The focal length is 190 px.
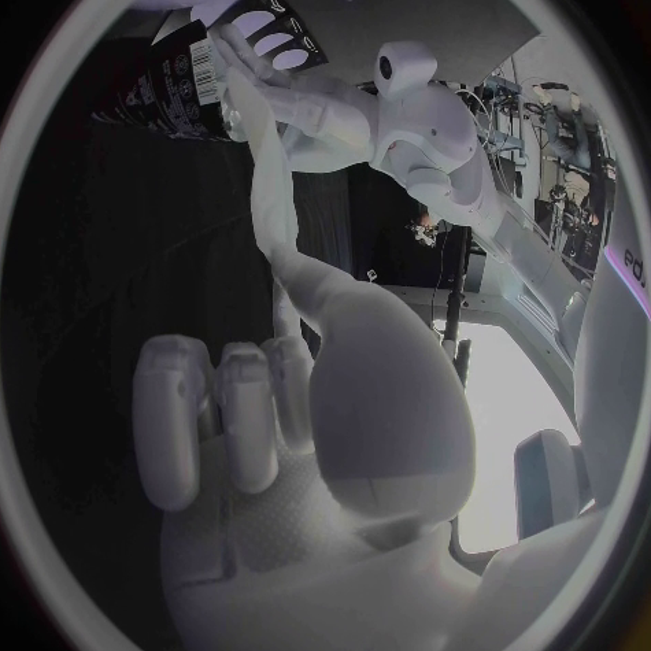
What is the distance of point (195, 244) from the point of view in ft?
1.683

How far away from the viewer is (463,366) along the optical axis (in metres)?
0.448

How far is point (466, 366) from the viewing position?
0.445 m

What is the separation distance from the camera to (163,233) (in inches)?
15.72

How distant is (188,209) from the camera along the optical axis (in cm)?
46.5

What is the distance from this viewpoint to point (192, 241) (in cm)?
50.1

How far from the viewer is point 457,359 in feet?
1.550

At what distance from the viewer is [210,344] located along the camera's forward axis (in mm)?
587

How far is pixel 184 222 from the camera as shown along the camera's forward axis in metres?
0.462
